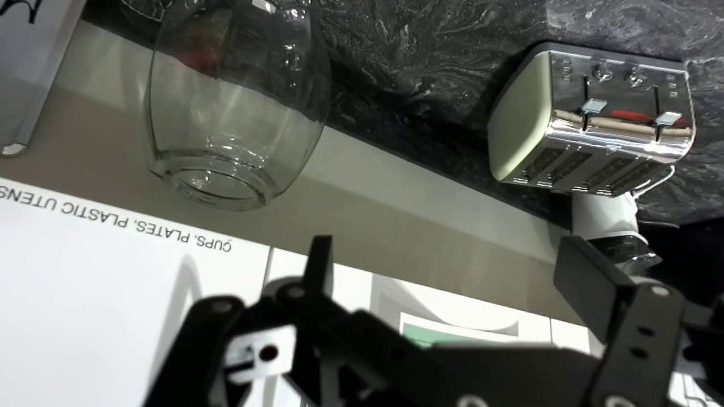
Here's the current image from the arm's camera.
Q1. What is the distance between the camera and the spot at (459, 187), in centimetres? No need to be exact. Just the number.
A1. 104

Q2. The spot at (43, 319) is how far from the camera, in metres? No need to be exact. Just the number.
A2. 0.26

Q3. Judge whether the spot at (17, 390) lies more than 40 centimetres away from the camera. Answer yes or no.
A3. No

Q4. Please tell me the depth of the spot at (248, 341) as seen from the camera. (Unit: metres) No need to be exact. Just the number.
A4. 0.11

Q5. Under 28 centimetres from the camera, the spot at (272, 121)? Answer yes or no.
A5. No

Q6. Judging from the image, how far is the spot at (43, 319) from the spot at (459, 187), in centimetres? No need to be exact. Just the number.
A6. 90

